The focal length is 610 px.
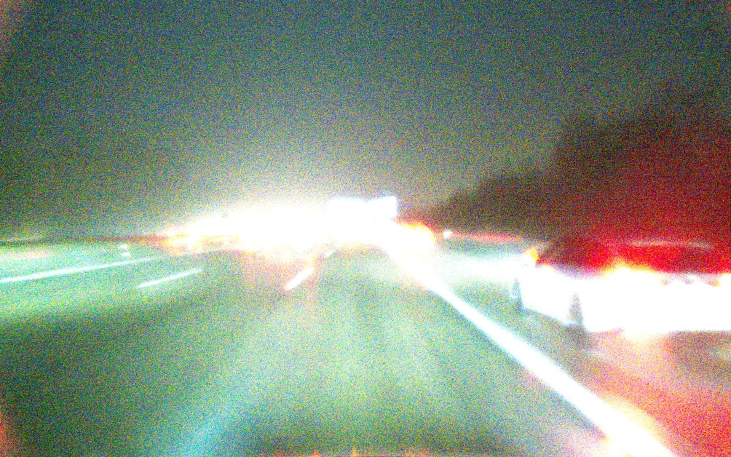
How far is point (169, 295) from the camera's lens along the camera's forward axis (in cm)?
1366

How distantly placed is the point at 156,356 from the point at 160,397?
5.68 ft

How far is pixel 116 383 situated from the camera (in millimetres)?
5828

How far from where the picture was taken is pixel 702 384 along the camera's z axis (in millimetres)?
6020

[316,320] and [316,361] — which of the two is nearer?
[316,361]

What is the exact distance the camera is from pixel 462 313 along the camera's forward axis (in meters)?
11.1

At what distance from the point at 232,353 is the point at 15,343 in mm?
3013

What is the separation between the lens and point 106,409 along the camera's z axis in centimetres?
513

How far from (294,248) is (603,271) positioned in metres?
25.9

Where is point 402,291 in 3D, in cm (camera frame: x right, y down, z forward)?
(75, 153, 1482)

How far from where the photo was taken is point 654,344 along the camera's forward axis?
6.15 metres

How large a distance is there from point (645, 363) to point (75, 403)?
544 cm

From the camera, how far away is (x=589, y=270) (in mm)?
7959

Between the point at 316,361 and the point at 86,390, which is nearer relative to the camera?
the point at 86,390

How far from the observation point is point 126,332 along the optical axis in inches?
349

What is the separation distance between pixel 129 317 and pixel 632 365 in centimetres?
769

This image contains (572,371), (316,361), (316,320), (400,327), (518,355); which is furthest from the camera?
(316,320)

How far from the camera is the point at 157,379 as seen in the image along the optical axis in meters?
6.15

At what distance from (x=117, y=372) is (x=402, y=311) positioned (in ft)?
19.3

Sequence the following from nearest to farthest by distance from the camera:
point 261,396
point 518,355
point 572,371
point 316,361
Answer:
point 261,396, point 572,371, point 316,361, point 518,355

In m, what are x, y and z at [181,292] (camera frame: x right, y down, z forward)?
(-4.33, 1.47, 14.04)

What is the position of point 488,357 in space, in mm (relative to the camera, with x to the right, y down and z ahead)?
(1399, 1518, 7369)

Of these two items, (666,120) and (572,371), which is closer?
(572,371)
